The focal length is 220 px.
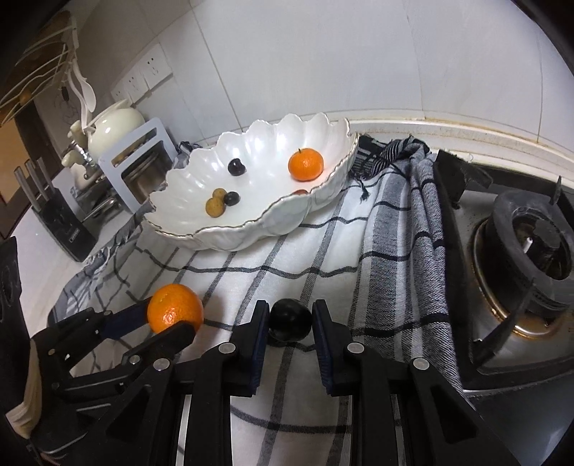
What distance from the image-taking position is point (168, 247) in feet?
0.939

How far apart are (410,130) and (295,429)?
39.6 cm

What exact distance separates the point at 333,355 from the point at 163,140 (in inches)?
21.00

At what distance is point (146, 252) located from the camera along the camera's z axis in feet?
0.961

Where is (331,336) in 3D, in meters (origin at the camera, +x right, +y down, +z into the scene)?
(0.017, 0.038, 0.087)

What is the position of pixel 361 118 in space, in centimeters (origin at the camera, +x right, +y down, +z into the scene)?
(11.8, -21.1, 30.8)

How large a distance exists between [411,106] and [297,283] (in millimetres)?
320

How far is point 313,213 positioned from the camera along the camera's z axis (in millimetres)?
243

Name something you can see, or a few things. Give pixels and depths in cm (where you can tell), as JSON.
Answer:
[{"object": "knife block", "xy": [61, 215]}, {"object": "dish rack", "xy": [144, 161], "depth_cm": 38.2}, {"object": "cream teapot", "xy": [115, 129]}, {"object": "dark plum", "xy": [290, 319], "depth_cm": 11.1}, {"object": "gas stove burner", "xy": [531, 251]}, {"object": "cloth", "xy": [405, 229], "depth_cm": 18.2}]

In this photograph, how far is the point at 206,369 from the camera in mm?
65

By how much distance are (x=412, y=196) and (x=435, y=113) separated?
219mm

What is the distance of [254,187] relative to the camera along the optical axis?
31.2 centimetres

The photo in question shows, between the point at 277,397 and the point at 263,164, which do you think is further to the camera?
the point at 263,164

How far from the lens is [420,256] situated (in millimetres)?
130

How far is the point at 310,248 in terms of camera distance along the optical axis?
0.211 m

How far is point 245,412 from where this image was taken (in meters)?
0.124

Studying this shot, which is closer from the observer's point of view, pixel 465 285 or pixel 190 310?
pixel 465 285

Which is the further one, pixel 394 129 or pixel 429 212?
pixel 394 129
